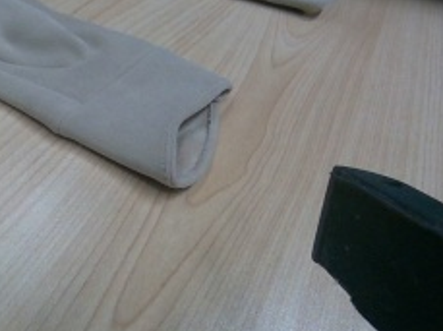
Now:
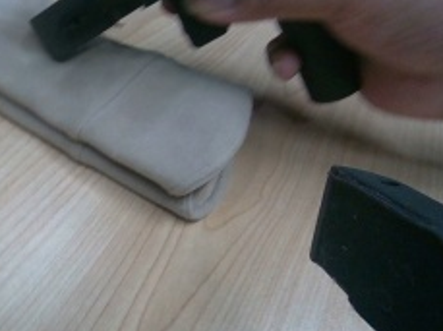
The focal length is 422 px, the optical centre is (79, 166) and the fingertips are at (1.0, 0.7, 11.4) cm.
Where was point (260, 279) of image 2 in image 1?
[242, 255]
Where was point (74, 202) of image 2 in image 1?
[52, 178]
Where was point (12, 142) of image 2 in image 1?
out of view
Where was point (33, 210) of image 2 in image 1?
[10, 187]
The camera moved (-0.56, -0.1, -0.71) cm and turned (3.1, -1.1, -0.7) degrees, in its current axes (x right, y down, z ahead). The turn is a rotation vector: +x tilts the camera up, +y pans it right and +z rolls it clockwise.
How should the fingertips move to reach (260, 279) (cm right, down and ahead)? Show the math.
Match in image 1: (242, 255)
Lens distortion: small
With the camera's turn undone = (242, 255) rotated by (-3.1, 1.1, 0.7) degrees = (252, 282)
Disparity in x = 252 - 260 = -8 px, too small to triangulate
Estimated depth ~ 15.4 cm
Right of the camera = (x - centre x) * depth / focal length = (260 - 79) * 15.4 / 422 = 6.6 cm
Down from the camera = (y - centre y) * depth / focal length = (279 - 166) * 15.4 / 422 = 4.1 cm
Offset = (right, down, depth) - fingertips = (6.6, 4.1, 15.4) - (1.0, 0.7, 11.4) = (5.6, 3.4, 4.0) cm
Between the fingers? no
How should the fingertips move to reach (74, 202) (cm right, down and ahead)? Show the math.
Match in image 1: (52, 178)
Lens distortion: small
With the camera's turn undone = (52, 178) rotated by (-3.1, 1.1, 0.7) degrees = (60, 201)
Disparity in x = 60 - 74 = -14 px
Pixels from centre = 60 - 79 = -19 px
Depth = (focal length * move right - pixels from centre * move ahead) / disparity = (422 * (-0.56) - (-19) * (-0.71)) / (-14) = (-236.32 - 13.49) / (-14) = -249.81 / (-14) = 17.8 cm
Right of the camera = (x - centre x) * depth / focal length = (74 - 79) * 17.8 / 422 = -0.2 cm
Down from the camera = (y - centre y) * depth / focal length = (202 - 166) * 17.8 / 422 = 1.5 cm
Offset = (right, down, depth) - fingertips = (-0.2, 1.5, 17.8) - (1.0, 0.7, 11.4) = (-1.2, 0.8, 6.4) cm
Between the fingers? no
